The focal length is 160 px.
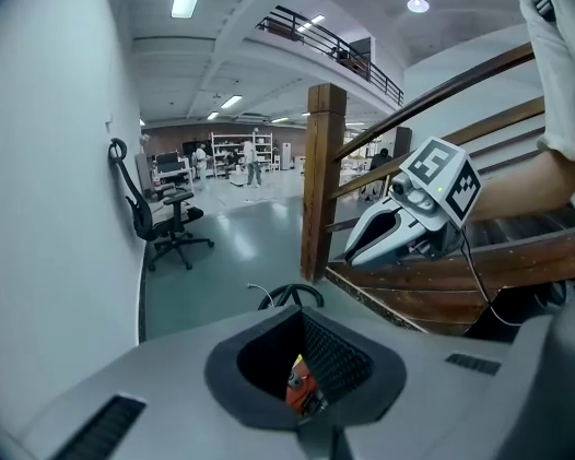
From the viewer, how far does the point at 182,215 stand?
1.26 meters

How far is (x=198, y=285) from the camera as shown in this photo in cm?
120.5

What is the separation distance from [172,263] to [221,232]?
2.381ft

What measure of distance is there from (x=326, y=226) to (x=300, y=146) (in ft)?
17.94

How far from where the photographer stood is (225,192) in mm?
4101

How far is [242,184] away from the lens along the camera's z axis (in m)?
5.06

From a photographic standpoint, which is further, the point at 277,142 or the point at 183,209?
the point at 277,142

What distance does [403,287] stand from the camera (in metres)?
0.78

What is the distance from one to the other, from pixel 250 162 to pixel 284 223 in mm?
3475

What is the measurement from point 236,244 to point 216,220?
0.82 meters

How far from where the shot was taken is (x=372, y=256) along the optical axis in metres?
0.19

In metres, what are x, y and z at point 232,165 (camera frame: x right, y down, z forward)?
(-1.877, -2.167, 5.269)

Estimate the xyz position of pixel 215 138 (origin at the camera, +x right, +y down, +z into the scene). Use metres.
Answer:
(-2.444, -3.078, 4.967)

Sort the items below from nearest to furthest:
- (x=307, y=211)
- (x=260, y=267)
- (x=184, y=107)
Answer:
(x=307, y=211) → (x=260, y=267) → (x=184, y=107)

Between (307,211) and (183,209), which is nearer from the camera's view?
(307,211)

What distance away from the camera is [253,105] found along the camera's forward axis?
162.04 inches

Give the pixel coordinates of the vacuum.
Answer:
[300, 387]

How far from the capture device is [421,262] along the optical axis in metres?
0.67
